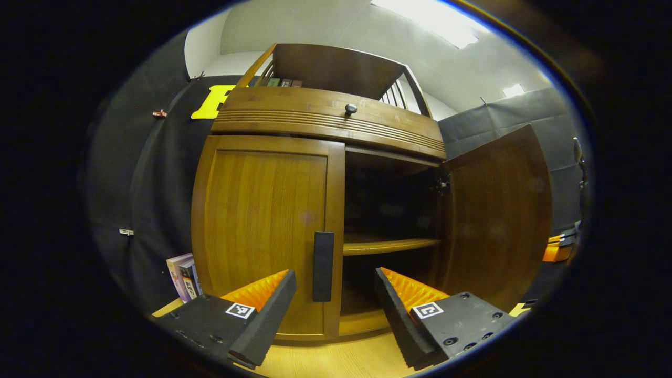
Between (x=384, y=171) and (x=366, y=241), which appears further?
(x=384, y=171)

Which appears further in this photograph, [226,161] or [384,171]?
[384,171]

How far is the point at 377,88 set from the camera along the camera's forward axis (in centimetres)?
71.6

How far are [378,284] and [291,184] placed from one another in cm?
22.2

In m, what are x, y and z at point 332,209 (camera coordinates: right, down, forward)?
(-0.002, 0.036, 0.289)

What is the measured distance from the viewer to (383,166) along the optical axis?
41.7 centimetres

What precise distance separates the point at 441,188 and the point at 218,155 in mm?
513

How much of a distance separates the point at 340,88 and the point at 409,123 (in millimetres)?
585

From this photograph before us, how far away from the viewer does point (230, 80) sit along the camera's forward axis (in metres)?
0.704

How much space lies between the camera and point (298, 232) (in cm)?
27.2

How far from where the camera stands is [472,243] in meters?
0.262

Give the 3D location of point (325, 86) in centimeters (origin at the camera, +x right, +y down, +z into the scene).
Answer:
(-4.2, -62.4, 72.1)

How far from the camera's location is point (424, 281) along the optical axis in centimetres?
37.9

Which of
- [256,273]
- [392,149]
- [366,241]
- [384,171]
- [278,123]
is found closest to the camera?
[256,273]

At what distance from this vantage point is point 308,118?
0.305 m

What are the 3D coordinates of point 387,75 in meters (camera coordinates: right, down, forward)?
(0.260, -0.638, 0.604)

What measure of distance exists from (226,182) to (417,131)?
0.442 m

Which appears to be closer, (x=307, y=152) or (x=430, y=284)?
(x=307, y=152)

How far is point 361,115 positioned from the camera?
33.6 cm

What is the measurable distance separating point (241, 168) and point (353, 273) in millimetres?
616

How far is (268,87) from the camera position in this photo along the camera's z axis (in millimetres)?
305

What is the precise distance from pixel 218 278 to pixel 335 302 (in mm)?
229

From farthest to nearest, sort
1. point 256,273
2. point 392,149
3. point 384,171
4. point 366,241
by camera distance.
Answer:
1. point 384,171
2. point 366,241
3. point 392,149
4. point 256,273
